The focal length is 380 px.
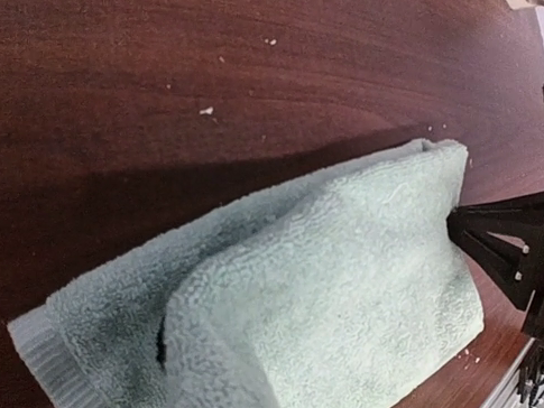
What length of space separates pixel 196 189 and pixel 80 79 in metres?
0.059

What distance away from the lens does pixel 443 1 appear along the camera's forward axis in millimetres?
260

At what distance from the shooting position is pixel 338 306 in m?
0.164

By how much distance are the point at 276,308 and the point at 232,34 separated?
0.113m

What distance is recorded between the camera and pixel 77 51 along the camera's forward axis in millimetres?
112

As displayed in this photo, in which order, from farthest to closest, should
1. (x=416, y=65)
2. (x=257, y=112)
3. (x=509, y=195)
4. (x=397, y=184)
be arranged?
1. (x=509, y=195)
2. (x=416, y=65)
3. (x=397, y=184)
4. (x=257, y=112)

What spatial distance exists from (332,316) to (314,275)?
0.025 meters

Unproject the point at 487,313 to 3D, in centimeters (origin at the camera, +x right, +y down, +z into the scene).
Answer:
(19.6, 9.8, 29.5)

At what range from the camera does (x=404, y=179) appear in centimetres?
19.0

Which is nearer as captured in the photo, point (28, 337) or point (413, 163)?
point (28, 337)

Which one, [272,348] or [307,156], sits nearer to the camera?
[272,348]

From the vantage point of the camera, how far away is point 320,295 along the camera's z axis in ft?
0.510

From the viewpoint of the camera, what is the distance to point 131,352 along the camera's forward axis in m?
0.114

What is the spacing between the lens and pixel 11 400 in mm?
93

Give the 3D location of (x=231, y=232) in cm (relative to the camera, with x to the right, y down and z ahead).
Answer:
(-1.5, 1.0, 13.6)

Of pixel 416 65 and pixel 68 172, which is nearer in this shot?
pixel 68 172

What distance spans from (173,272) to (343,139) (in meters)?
0.107

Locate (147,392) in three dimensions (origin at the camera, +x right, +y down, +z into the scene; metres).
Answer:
(-0.045, 0.064, 0.115)

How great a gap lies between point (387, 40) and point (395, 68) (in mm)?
18

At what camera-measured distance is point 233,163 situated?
147mm

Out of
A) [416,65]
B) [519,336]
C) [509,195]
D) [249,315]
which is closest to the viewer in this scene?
[249,315]

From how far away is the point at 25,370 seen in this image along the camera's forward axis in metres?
0.098
